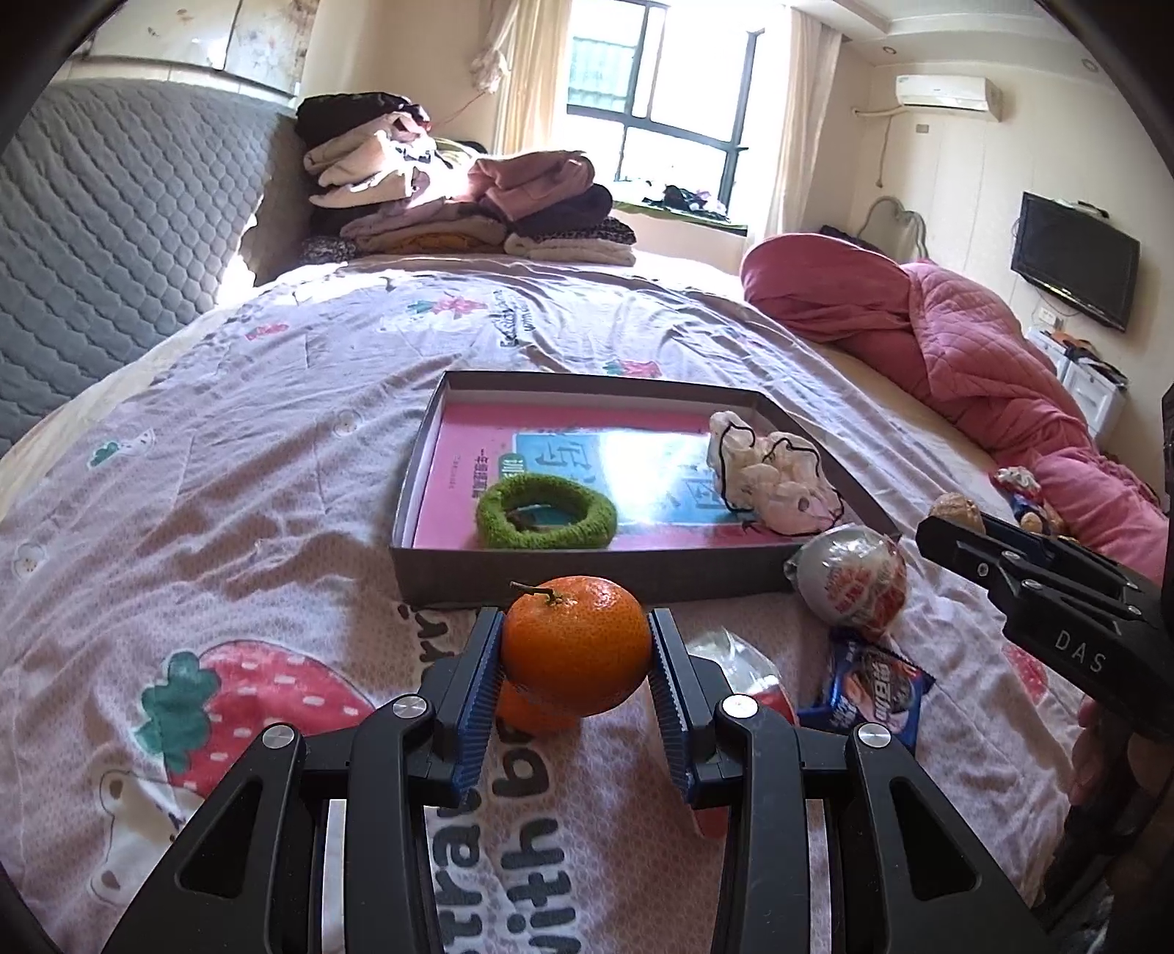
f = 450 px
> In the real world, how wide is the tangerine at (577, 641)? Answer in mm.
35 millimetres
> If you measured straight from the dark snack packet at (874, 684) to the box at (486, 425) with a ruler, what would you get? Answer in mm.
316 millimetres
